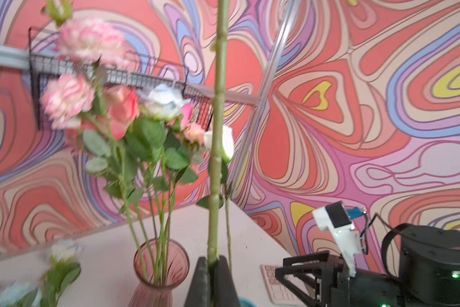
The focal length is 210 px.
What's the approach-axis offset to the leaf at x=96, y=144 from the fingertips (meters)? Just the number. 0.207
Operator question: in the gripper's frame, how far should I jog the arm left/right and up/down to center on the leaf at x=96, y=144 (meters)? 0.155 left; 0.040 down
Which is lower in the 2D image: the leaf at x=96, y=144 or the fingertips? the fingertips
